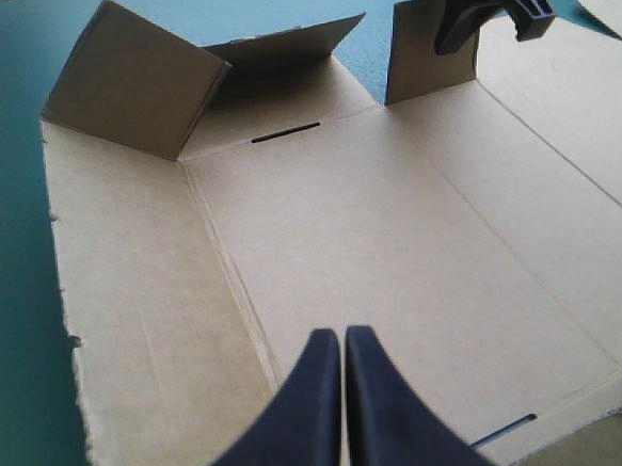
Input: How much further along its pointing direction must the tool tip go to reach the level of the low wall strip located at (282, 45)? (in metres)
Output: The along-axis distance from the fingertips to the low wall strip located at (282, 45) works out to 0.373 metres.
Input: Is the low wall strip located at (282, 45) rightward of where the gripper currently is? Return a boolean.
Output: False
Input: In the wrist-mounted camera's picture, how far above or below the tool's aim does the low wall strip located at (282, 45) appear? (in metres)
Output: In the wrist camera image, the vertical offset of the low wall strip located at (282, 45) from the gripper's pointing line is 0.058 metres up.
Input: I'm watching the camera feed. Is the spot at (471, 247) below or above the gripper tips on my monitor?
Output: The spot at (471, 247) appears above the gripper tips in the frame.
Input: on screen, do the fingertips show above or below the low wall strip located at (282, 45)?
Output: In the photo, the fingertips are below the low wall strip located at (282, 45).
